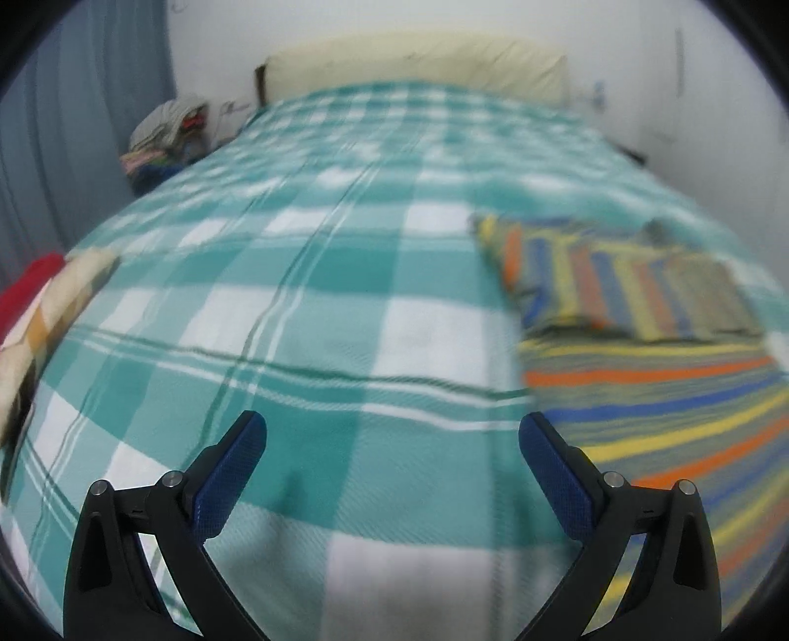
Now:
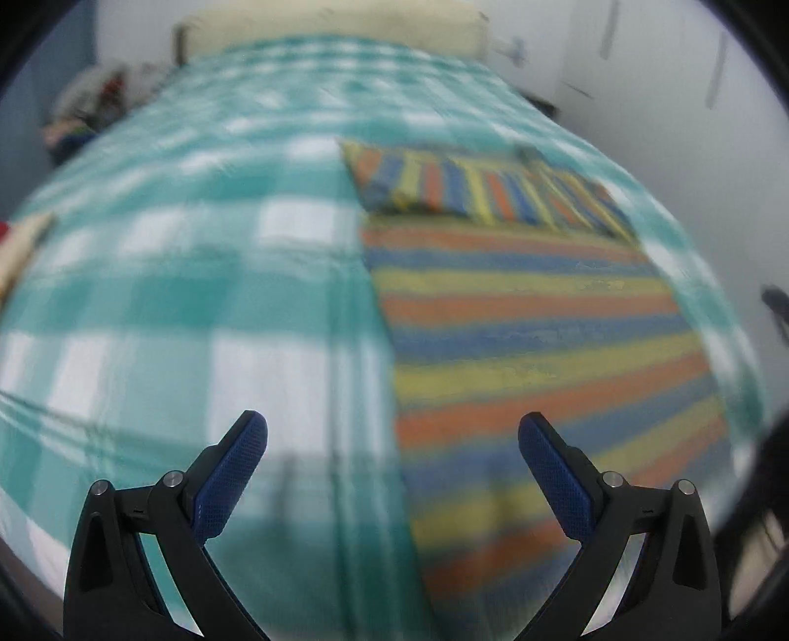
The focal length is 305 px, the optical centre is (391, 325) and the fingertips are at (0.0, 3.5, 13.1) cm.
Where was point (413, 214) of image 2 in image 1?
[575, 330]
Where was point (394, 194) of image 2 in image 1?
[552, 298]
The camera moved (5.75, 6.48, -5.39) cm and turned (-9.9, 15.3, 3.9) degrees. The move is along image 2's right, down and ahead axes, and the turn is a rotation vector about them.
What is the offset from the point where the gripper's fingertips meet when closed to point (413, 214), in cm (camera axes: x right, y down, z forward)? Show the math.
Match in image 1: (575, 330)
Lens distortion: too large to triangulate
Depth ≈ 26.9 cm
Right of the camera ≈ 2.1 cm
Down from the camera ≈ -10.3 cm
Offset = (right, down, depth) - fingertips = (2.1, -10.3, 26.9) - (0.0, 3.5, 13.1) = (2.1, -13.8, 13.8) cm
If I closed now, would that point be between the fingertips? no
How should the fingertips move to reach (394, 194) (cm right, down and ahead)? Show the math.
Match in image 1: (552, 298)
Lens distortion: too large to triangulate
Depth ≈ 28.4 cm
Right of the camera ≈ 0.4 cm
Down from the camera ≈ -13.1 cm
Offset = (right, down, depth) - fingertips = (0.4, -13.1, 28.4) - (0.0, 3.5, 13.1) = (0.4, -16.6, 15.3) cm
If I closed now, would that point be between the fingertips? no
